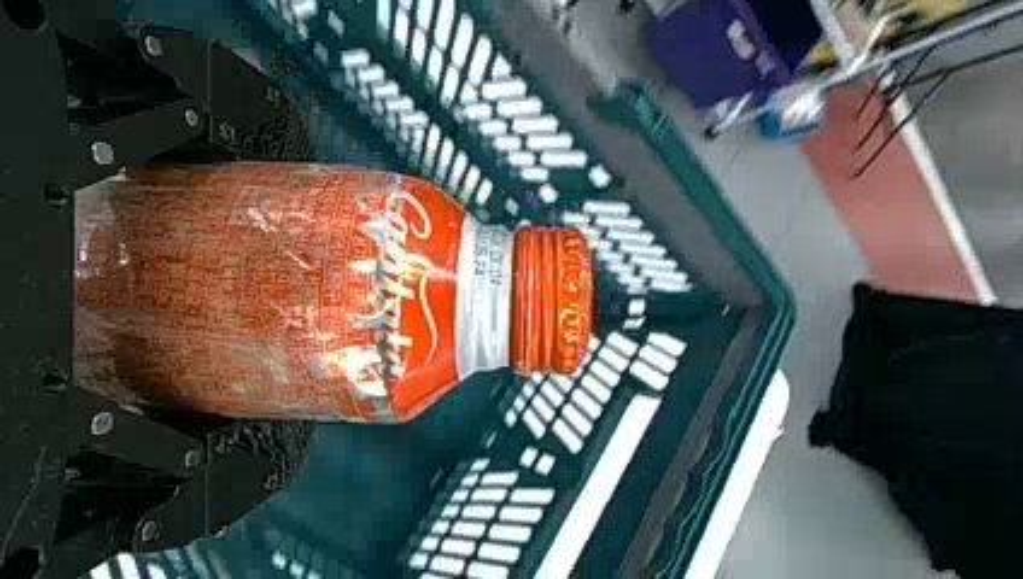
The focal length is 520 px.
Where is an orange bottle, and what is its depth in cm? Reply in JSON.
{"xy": [300, 293], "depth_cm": 11.8}
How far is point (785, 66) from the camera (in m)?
1.463
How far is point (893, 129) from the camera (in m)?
2.587
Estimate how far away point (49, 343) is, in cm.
8.6
